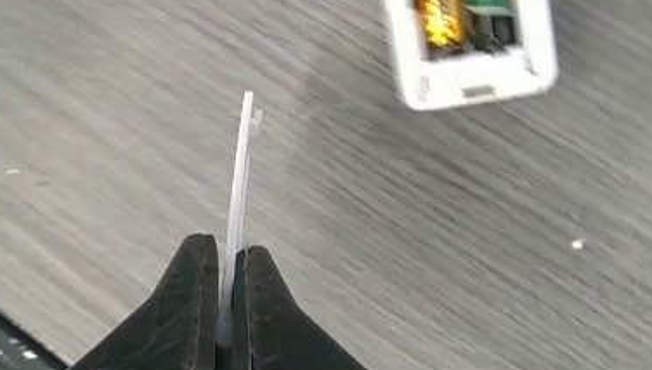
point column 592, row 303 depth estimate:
20.4 centimeters
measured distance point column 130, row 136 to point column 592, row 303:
13.7 centimeters
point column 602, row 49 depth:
19.0 centimeters
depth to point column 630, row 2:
18.6 centimeters
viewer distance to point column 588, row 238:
20.0 centimeters
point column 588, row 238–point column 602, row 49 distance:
4.8 centimeters
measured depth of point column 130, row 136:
22.2 centimeters
